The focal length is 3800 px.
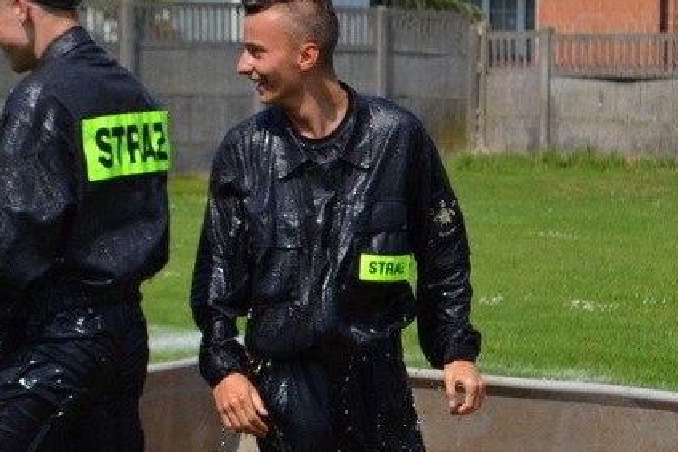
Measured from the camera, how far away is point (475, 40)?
5632 centimetres

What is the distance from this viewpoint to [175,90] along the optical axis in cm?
4787

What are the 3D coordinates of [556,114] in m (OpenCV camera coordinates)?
(3.19, -1.63, 55.56)

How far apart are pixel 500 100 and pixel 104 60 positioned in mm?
46155

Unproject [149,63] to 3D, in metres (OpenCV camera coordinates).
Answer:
(-2.36, -2.03, 47.42)

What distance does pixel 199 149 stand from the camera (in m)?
48.6

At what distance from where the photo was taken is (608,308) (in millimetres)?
25657

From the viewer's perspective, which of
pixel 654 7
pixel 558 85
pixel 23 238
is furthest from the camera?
pixel 654 7

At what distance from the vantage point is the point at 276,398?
10.3 meters

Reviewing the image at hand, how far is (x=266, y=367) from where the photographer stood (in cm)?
1034

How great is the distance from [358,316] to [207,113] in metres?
38.3

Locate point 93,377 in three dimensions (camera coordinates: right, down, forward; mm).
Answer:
(-642, 397, 9946)

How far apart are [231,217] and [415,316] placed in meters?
0.65

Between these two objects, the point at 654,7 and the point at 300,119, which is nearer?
the point at 300,119

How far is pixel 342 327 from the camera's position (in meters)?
10.1

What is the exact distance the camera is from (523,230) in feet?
121

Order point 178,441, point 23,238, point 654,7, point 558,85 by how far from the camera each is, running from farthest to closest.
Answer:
point 654,7, point 558,85, point 178,441, point 23,238

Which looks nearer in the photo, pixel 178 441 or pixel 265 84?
pixel 265 84

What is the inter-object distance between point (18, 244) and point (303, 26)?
100 cm

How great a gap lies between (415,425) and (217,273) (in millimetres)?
746

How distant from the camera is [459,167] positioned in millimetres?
52685

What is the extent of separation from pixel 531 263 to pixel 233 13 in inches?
749
